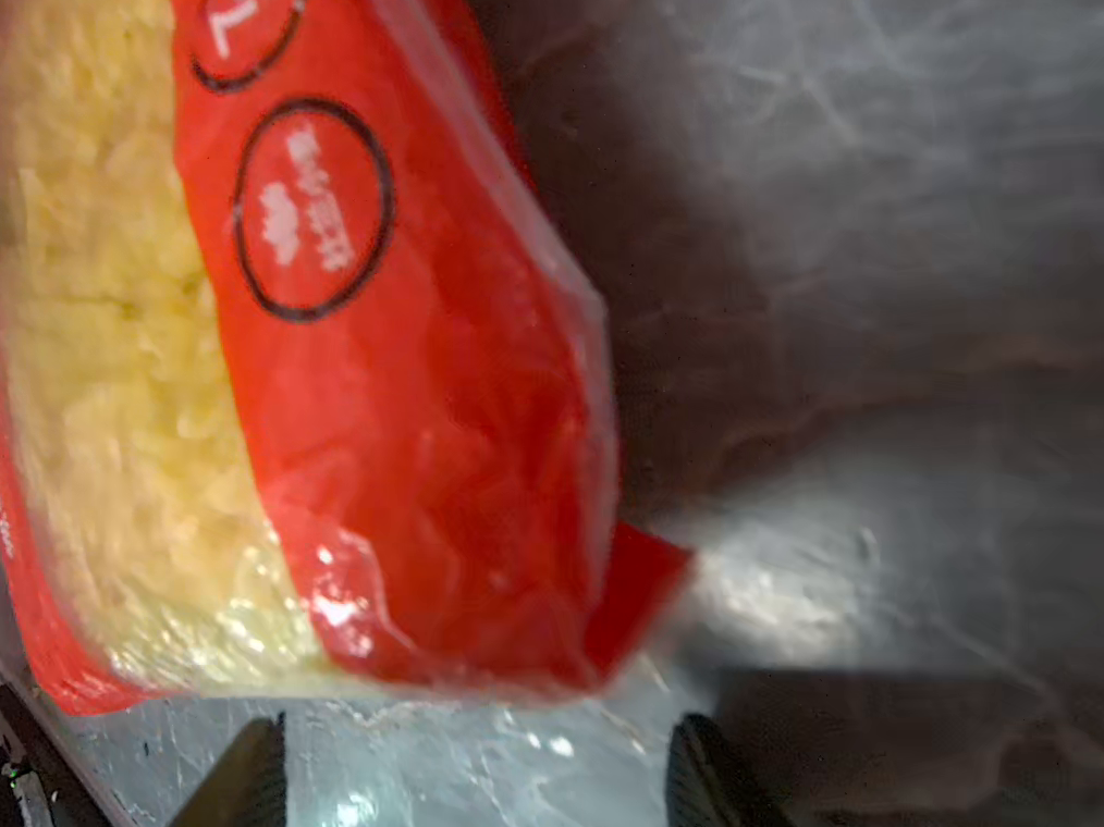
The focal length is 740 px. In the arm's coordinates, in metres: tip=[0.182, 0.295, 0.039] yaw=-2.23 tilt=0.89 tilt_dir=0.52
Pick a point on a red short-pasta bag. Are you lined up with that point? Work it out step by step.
Red short-pasta bag: at (294, 357)
Where the gripper would land, going straight down: (578, 682)
Error right in the picture ≈ -0.008 m
Error up in the picture ≈ 0.051 m
Picture right, in the arm's axes = (cos(yaw), sin(yaw)) = (cos(-2.23), sin(-2.23)) = (-0.612, -0.790)
Picture up, in the arm's axes = (-sin(yaw), cos(yaw)) = (0.790, -0.612)
Move = error right · picture right + error up · picture up = -0.008 · (-0.612, -0.790) + 0.051 · (0.790, -0.612) = (0.045, -0.025) m
Target = tip + move = (0.182, 0.295) + (0.045, -0.025) = (0.227, 0.270) m
Length of the move = √(0.045² + (-0.025)²) = 0.051 m
Lined up (within 0.02 m)? 0.051 ≥ 0.02, so no
